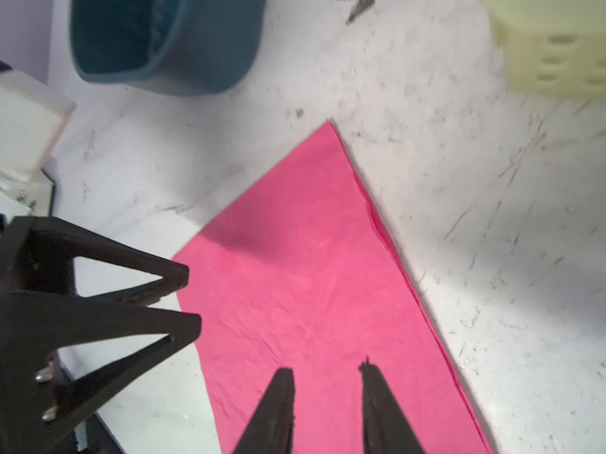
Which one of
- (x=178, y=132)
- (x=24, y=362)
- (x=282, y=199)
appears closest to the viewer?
(x=24, y=362)

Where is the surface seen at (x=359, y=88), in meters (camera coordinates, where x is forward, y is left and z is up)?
(0.168, -0.035, 0.078)

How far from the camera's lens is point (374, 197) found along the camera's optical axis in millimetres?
165

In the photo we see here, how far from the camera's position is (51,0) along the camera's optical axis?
1.539ft

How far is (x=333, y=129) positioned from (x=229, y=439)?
0.779ft

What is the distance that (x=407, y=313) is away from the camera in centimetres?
15.6

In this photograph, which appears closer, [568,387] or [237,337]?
[568,387]

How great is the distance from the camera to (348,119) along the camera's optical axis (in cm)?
17.3

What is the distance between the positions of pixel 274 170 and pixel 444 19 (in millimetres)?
130

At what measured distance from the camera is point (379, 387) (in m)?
0.080

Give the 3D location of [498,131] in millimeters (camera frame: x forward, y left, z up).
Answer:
(128, -93, 43)

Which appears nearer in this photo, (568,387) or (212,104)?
(568,387)

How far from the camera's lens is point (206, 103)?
9.81 inches

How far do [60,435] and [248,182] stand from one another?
159 mm

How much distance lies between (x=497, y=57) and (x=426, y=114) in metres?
0.038

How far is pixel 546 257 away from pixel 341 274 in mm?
102

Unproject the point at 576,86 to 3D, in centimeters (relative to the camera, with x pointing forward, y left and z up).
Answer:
(9.7, -10.2, 4.9)

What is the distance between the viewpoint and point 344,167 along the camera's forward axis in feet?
0.571

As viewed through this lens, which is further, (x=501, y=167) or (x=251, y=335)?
(x=251, y=335)

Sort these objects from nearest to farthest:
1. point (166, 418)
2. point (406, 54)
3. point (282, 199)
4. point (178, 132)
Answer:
point (406, 54) → point (282, 199) → point (178, 132) → point (166, 418)

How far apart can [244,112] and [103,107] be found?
24.2cm

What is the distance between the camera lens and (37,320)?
11.8 cm

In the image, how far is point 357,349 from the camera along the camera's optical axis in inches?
6.74
